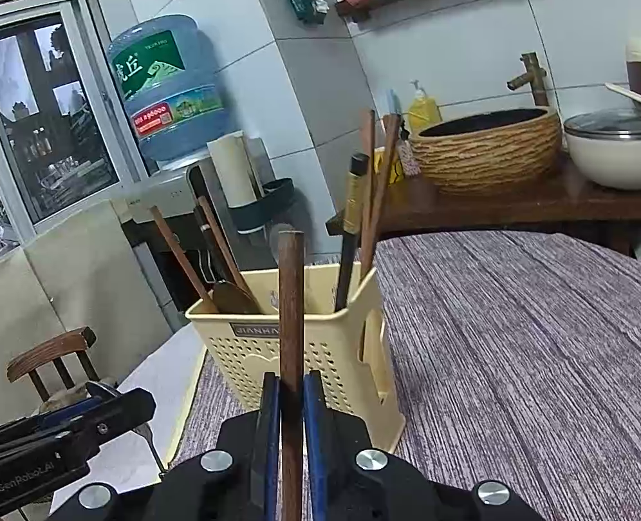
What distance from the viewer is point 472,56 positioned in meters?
0.99

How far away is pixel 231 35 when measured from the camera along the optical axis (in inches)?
36.35

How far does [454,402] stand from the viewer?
1.076 ft

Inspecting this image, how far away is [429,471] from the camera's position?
26.9cm

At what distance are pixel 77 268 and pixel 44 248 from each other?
0.11 m

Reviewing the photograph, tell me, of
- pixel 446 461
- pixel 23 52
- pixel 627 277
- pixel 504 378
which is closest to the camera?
pixel 446 461

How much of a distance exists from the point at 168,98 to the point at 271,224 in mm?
419

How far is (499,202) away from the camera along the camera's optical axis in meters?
0.74

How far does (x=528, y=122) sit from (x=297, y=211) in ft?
2.15

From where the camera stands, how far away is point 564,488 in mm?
206

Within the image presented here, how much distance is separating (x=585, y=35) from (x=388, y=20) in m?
0.61

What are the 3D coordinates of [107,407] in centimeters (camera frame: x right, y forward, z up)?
(-10.4, 16.5, -7.2)

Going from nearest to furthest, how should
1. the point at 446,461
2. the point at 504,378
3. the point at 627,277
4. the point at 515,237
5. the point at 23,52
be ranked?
the point at 446,461 < the point at 504,378 < the point at 627,277 < the point at 515,237 < the point at 23,52

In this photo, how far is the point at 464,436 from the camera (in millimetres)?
288

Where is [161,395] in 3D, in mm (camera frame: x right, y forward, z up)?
(-206, 468, -176)

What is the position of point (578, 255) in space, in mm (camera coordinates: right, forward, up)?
(361, 469, 11)

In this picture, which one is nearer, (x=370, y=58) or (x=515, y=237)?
(x=515, y=237)

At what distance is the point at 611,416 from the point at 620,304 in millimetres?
169

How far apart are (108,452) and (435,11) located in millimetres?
1285

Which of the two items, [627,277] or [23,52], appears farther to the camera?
[23,52]

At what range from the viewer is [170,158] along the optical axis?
38.18 inches

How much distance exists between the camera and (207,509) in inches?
2.45

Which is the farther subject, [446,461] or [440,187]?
[440,187]
